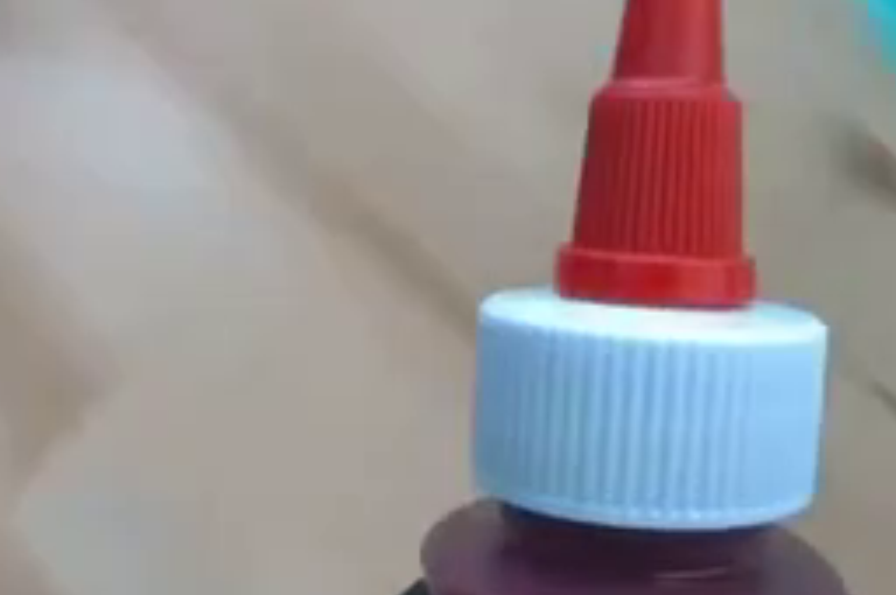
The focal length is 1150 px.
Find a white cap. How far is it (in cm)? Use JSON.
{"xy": [652, 404], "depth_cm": 8.0}
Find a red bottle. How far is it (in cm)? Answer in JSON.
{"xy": [628, 589], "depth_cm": 8.3}
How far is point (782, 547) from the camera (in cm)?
9.0
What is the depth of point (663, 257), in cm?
8.4
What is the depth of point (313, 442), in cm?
22.4
